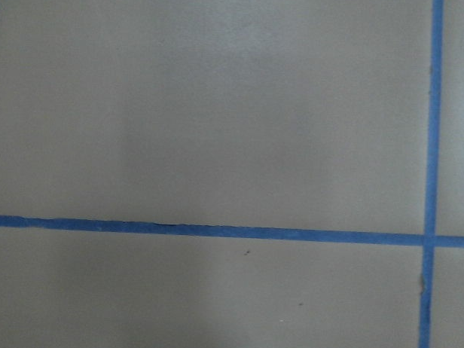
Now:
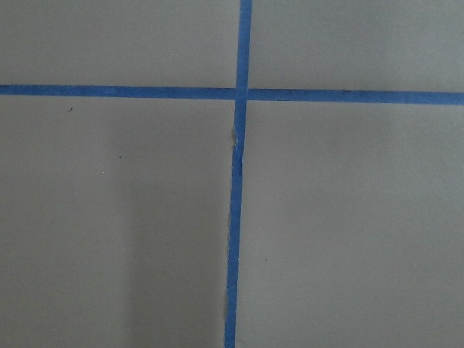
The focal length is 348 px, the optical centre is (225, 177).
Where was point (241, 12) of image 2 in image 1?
[428, 161]
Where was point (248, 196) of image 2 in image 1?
[436, 343]
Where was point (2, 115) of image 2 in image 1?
[165, 257]
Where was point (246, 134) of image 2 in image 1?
[434, 280]
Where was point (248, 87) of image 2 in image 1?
[436, 234]
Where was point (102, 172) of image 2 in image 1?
[280, 320]
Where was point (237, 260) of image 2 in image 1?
out of view
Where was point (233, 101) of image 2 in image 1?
[420, 247]
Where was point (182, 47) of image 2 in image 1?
[369, 192]
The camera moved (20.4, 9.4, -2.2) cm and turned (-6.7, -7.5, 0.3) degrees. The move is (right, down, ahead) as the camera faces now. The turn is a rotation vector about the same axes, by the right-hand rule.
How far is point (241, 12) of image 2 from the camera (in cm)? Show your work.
In image 1: (428, 161)
Lens distortion: small
Without the rotation = (428, 161) rotated by (6.7, 7.5, -0.3) degrees = (498, 115)
Disparity in x = 498 − 241 = 257 px
Pixels from centre = 498 − 225 = 273 px
Depth = (focal length × move right − pixels from centre × move ahead) / disparity = (348 × 20.4 − 273 × (-2.2)) / 257 = (7099.2 − (-600.6)) / 257 = 7699.8 / 257 = 30.0 cm
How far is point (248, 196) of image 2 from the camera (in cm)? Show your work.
In image 1: (436, 343)
Lens distortion: small
Without the rotation = (436, 343) rotated by (6.7, 7.5, -0.3) degrees = (492, 307)
Disparity in x = 492 − 248 = 244 px
Pixels from centre = 492 − 225 = 267 px
Depth = (focal length × move right − pixels from centre × move ahead) / disparity = (348 × 20.4 − 267 × (-2.2)) / 244 = (7099.2 − (-587.4)) / 244 = 7686.6 / 244 = 31.5 cm
